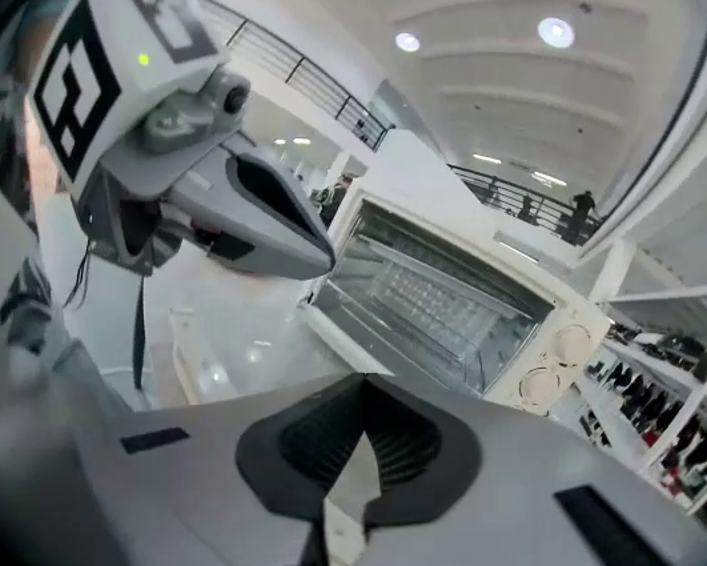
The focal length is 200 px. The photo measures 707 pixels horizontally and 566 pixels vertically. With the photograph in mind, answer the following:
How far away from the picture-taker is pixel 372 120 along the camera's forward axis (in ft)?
15.820

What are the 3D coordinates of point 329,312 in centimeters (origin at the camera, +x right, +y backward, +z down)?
(-4.6, -38.2, 5.6)

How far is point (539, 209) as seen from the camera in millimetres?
3492

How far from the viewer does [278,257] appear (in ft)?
0.361

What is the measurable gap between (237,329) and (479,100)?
23.505ft

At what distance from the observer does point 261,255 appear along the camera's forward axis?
0.105 meters

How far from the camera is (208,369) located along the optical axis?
19.9 cm

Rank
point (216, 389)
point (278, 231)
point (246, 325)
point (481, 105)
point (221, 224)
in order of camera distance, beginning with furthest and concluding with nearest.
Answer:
point (481, 105) → point (246, 325) → point (216, 389) → point (278, 231) → point (221, 224)

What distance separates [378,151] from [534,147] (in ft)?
15.583

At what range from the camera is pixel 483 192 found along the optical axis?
4.463 metres

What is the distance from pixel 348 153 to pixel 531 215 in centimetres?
497.3

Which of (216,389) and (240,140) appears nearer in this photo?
(240,140)

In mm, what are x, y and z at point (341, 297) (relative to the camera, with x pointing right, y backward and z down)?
(-26, -428, 31)

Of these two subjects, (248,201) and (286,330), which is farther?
(286,330)

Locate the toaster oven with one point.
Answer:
(465, 294)

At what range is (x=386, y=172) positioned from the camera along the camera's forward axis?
15.321 feet

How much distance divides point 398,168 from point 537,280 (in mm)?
5182

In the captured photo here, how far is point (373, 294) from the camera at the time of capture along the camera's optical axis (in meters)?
0.549
